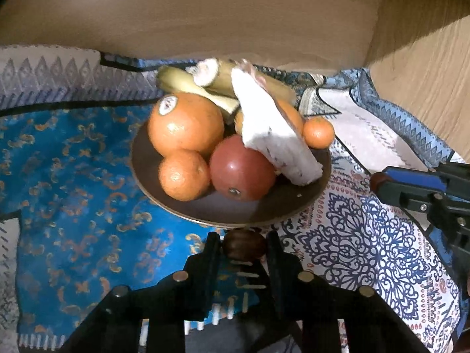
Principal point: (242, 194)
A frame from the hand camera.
- Please provide the camera-relative position of the pale peeled pomelo wedge as an (x, y, z) triple in centimetres, using the convention x right, y down, z forward.
= (1.8, -3.4, 11.7)
- Assuming the axes x right, y down, z forward, what is the location of the small mandarin in centimetres relative to the camera?
= (-3.9, -0.7, 12.9)
